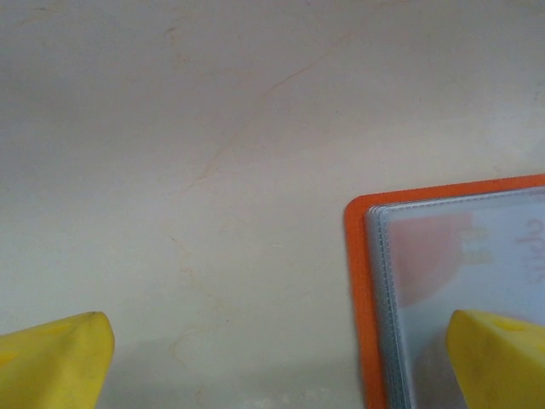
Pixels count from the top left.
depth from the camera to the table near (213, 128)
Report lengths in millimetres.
Around 123mm.
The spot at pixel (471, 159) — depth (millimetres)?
Around 118mm.
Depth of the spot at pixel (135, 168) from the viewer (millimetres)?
Around 124mm.
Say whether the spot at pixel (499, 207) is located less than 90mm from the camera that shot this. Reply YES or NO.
NO.
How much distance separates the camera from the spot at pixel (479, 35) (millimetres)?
Around 121mm.
